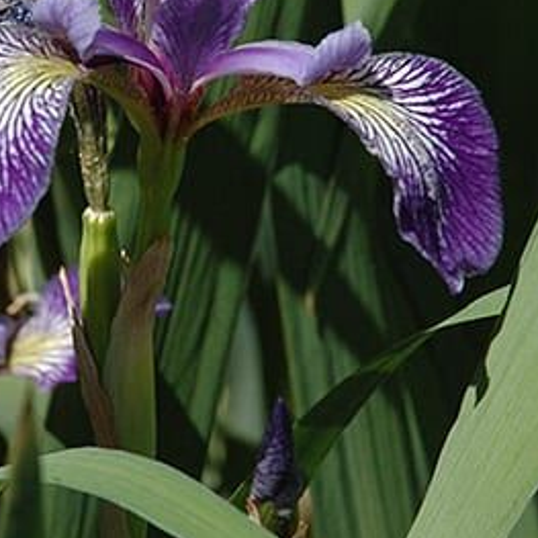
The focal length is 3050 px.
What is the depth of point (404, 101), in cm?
40.8
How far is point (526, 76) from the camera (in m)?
0.53
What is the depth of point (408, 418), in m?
0.49
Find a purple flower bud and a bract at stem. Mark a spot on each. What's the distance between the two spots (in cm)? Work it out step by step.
Purple flower bud: pixel (277, 475), depth ~ 41.0 cm
Bract at stem: pixel (99, 277), depth ~ 40.8 cm
Offset in the image plane ~ 3.6 cm
Depth offset = 41.0 - 40.8 = 0.2 cm
Total distance = sqrt(offset in the image plane**2 + depth offset**2) = sqrt(3.6**2 + 0.2**2) = 3.6 cm
